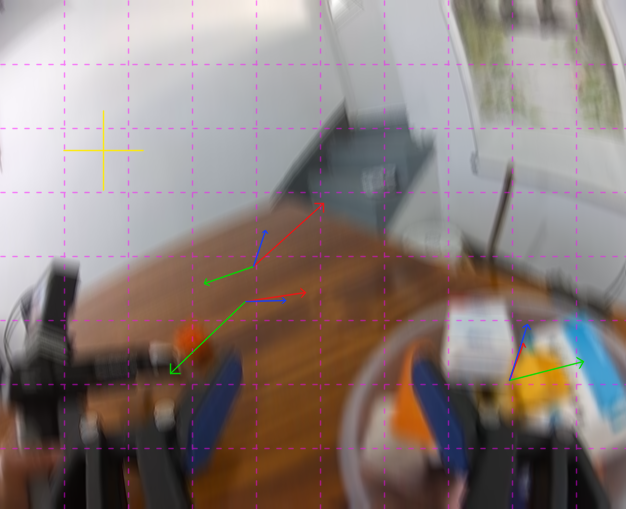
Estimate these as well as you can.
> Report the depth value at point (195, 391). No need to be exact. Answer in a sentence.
It's 9 centimetres away.
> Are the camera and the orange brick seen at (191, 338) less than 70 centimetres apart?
Yes
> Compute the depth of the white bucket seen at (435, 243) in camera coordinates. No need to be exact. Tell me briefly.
About 130 centimetres from the camera.
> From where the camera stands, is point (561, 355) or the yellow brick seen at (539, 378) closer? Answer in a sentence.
The yellow brick seen at (539, 378) is in front.
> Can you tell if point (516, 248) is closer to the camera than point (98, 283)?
Yes
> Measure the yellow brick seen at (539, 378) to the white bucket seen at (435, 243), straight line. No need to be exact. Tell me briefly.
128 centimetres
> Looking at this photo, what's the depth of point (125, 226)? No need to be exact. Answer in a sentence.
It's 170 centimetres away.
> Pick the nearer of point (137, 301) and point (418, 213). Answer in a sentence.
Pretty sure it's point (137, 301).
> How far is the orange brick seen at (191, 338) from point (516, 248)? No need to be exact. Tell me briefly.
Best guess: 129 centimetres.
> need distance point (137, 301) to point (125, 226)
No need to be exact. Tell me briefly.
Approximately 154 centimetres.
